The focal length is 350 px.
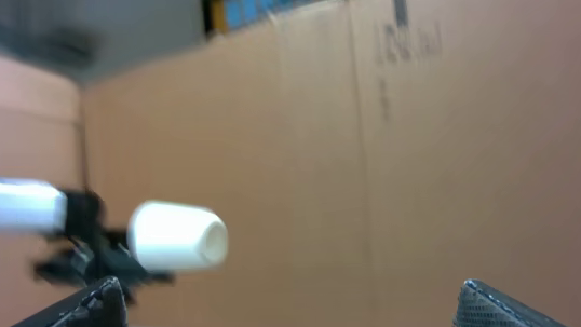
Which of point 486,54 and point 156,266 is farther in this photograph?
point 486,54

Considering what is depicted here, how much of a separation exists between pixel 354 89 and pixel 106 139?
2.263ft

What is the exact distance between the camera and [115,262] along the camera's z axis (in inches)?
16.23

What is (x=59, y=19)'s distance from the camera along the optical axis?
7.472ft

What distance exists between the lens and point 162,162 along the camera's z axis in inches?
33.68

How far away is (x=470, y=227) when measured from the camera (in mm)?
569

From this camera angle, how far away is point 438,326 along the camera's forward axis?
58.1 cm

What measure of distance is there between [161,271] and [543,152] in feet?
1.88

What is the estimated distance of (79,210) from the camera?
1.520 ft

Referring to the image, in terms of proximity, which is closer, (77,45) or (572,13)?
(572,13)

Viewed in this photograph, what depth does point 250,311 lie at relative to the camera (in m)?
0.73

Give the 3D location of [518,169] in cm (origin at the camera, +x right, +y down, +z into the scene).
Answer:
(35.7, 1.0, 54.4)

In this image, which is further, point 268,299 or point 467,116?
point 268,299

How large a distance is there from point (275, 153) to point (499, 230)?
41.7 cm

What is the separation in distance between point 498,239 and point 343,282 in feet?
0.89

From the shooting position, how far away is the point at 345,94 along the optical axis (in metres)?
0.66

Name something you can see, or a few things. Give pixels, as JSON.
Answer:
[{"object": "cup", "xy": [176, 235]}]

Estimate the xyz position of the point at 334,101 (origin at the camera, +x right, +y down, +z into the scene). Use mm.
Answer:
(83, -117, 671)
